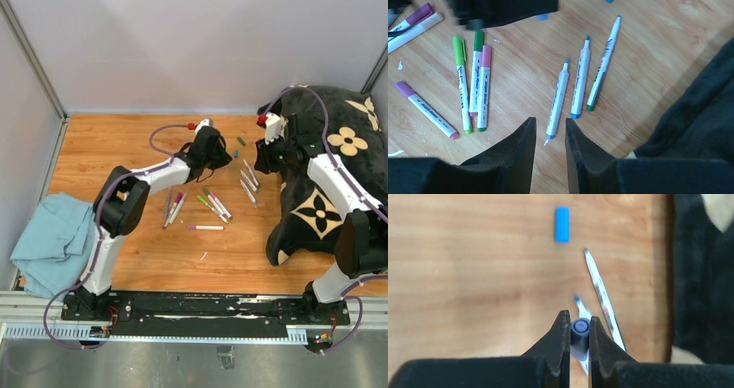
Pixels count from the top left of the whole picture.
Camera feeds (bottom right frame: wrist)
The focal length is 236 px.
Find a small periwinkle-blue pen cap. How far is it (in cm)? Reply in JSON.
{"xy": [580, 328], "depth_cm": 11.8}
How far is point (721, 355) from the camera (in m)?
0.26
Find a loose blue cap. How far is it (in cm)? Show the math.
Position in the image: (561, 224)
Edge pixels: (562, 206), (562, 242)
Size in pixels = 242 - 206 = 36 px
True size: about 3.3 cm
Depth = focal length * true size / size in pixels = 236 * 3.3 / 36 = 21.6 cm
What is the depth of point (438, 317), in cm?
16.3
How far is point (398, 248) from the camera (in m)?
0.15
